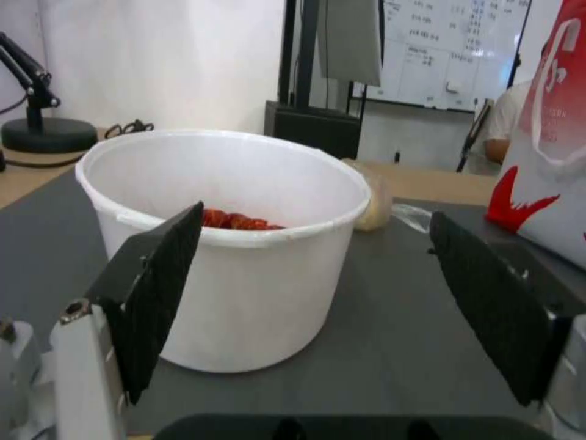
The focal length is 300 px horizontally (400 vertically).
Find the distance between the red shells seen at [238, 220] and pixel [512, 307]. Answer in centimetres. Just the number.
27.4

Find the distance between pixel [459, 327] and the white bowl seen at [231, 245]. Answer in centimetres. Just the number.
23.0

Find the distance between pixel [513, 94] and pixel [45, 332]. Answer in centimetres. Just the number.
243.0

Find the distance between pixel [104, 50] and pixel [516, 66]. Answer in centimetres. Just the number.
351.2

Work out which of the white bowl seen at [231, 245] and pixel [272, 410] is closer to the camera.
white bowl seen at [231, 245]

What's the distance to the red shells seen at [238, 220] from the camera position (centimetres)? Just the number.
32.8

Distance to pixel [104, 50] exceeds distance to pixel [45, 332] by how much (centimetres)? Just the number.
47.3

